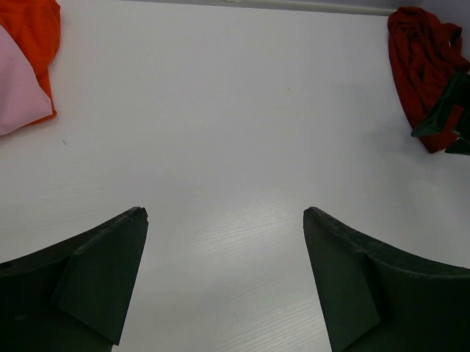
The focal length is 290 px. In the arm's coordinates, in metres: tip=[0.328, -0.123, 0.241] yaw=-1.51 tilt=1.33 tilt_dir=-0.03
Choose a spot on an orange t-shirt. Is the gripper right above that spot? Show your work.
Orange t-shirt: pixel (31, 21)
Going straight down, the gripper lands at: (173, 267)
Error right in the image: about -0.211 m
Error up in the image: about 0.297 m
Image right, in the arm's axes = (cos(yaw), sin(yaw)) = (cos(-1.51), sin(-1.51)) = (0.061, -0.998)
Image up, in the arm's axes = (-sin(yaw), cos(yaw)) = (0.998, 0.061)
Move = error right * image right + error up * image up = -0.211 * (0.061, -0.998) + 0.297 * (0.998, 0.061) = (0.284, 0.229) m
New position = tip + move = (0.328, -0.123) + (0.284, 0.229) = (0.612, 0.106) m
Distance to move = sqrt(0.284^2 + 0.229^2) = 0.365 m
Lined up (within 0.02 m)? 0.365 >= 0.02, so no
